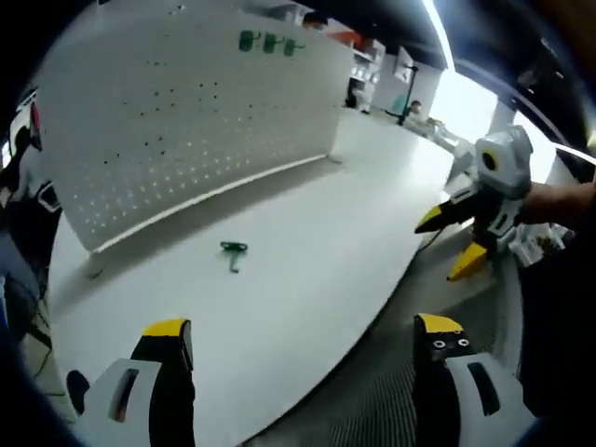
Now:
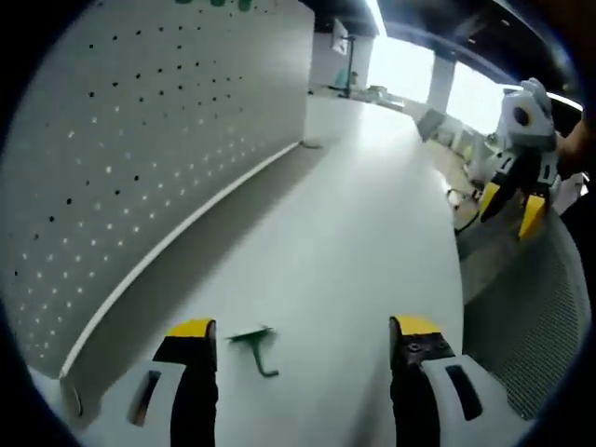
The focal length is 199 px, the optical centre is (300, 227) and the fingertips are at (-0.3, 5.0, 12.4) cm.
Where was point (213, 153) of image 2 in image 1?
[244, 151]
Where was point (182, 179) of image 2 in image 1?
[220, 164]
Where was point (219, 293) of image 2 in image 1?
[225, 228]
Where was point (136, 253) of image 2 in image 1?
[177, 200]
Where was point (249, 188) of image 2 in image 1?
[266, 181]
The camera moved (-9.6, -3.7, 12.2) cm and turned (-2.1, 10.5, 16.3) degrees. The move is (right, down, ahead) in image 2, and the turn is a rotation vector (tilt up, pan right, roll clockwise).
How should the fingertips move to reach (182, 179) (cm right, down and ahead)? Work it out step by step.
Same point in image 1: (220, 164)
Lens distortion: too large to triangulate
Depth by eye ≈ 20.9 cm
Right of the camera ≈ -14.6 cm
Down from the camera ≈ -6.0 cm
From the fingertips = (right, down, depth) − fingertips = (-14.6, -6.0, 20.9) − (-0.3, 5.0, 12.4) = (-14.3, -11.0, 8.5) cm
Is that point where the fingertips would close? no
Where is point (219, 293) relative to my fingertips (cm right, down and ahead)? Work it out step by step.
Same point in image 1: (225, 228)
Lens distortion: too large to triangulate
Depth by eye ≈ 17.9 cm
Right of the camera ≈ -8.2 cm
Down from the camera ≈ 6.6 cm
From the fingertips = (right, down, depth) − fingertips = (-8.2, 6.6, 17.9) − (-0.3, 5.0, 12.4) = (-7.9, 1.6, 5.5) cm
Is that point where the fingertips would close? no
